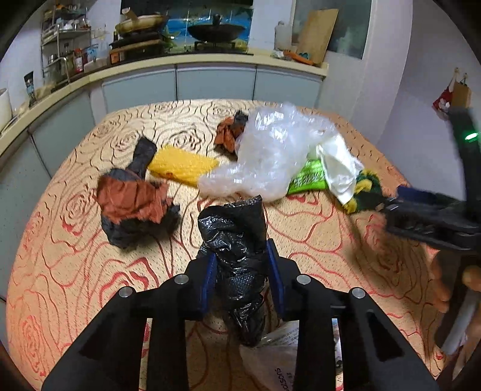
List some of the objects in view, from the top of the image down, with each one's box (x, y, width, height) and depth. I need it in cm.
1. gas stove: [190, 41, 62, 14], 75.9 cm
2. clear plastic bag: [198, 103, 140, 99], 14.0 cm
3. crumpled brown black paper: [214, 110, 34, 43], 21.4 cm
4. white crumpled wrapper: [315, 133, 49, 72], 17.5 cm
5. crumpled brown black paper: [97, 137, 83, 111], 10.0 cm
6. yellow cloth: [148, 146, 71, 41], 19.5 cm
7. green plastic packet: [287, 160, 41, 35], 19.4 cm

